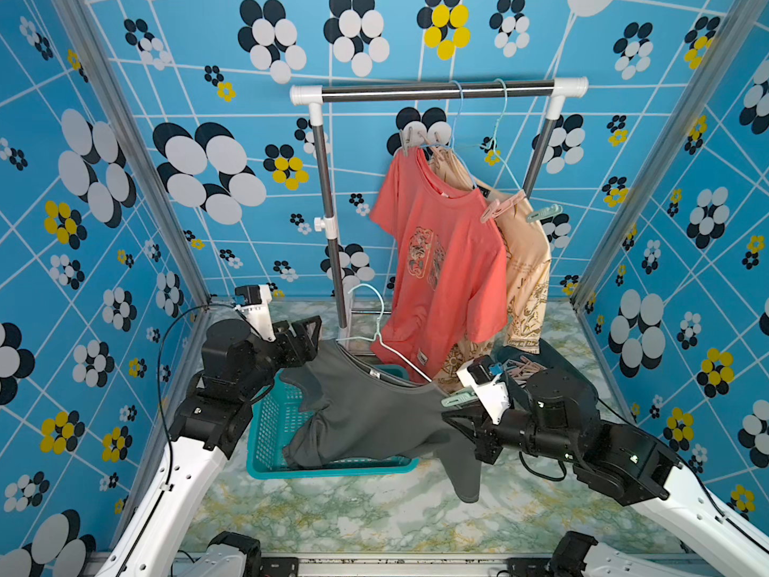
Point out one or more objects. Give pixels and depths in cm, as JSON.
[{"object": "blue wire hanger", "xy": [470, 173], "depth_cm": 77.2}, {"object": "mint green clothespin", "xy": [538, 215], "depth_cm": 62.2}, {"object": "metal clothes rack", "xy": [327, 225], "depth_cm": 82.6}]
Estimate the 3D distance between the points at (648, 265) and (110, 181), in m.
1.250
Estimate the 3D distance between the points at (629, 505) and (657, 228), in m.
0.772
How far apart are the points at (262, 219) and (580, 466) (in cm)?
92.1
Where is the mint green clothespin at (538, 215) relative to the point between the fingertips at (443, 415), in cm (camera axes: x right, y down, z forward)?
14.7, -32.2, -2.2
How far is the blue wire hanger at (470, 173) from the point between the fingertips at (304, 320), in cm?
43.6
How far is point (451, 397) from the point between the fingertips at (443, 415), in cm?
4.7
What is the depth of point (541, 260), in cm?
64.3
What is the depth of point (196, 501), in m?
0.466
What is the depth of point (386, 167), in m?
0.922
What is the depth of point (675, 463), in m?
0.447
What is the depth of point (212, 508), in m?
0.842
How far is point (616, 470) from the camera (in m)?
0.440
